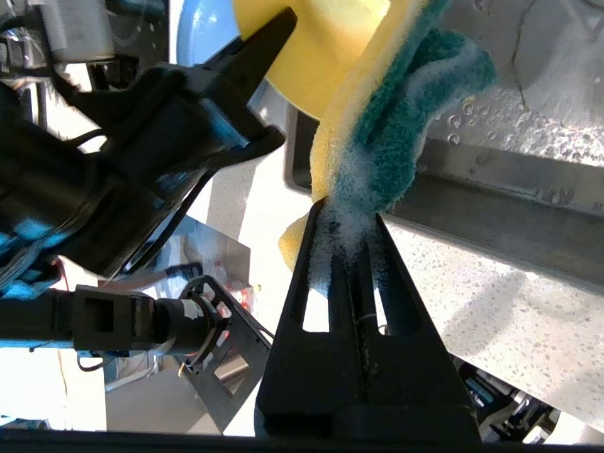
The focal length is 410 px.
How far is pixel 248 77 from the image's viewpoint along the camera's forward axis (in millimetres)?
252

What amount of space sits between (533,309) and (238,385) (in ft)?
1.434

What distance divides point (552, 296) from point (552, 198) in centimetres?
20.6

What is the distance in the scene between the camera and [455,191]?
1.726ft

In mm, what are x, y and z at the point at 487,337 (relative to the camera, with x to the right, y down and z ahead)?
(156, 94, 338)

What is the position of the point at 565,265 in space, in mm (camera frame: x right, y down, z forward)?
(209, 31, 316)

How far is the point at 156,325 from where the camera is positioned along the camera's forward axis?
57.6 cm

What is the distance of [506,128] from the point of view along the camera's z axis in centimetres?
48.0

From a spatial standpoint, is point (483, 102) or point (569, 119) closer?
point (569, 119)

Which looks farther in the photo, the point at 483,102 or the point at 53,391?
the point at 53,391

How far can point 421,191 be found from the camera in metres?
0.530

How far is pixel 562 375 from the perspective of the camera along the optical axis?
30.0 centimetres

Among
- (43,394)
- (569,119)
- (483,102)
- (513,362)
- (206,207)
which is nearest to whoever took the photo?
(513,362)

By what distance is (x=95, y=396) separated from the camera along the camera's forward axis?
1.324m

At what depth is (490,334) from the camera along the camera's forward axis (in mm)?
334

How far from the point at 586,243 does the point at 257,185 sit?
36.5cm

